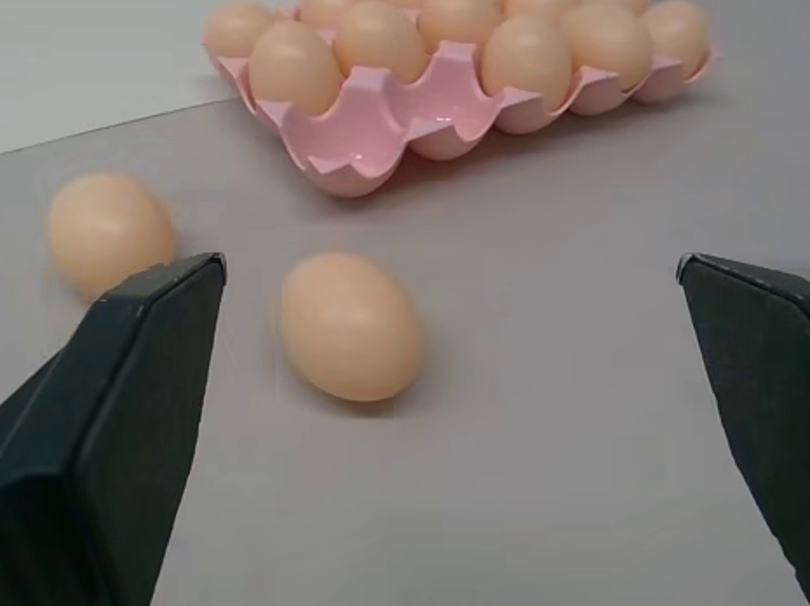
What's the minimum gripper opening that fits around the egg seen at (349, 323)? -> The real width of the egg seen at (349, 323) is roughly 41 mm.
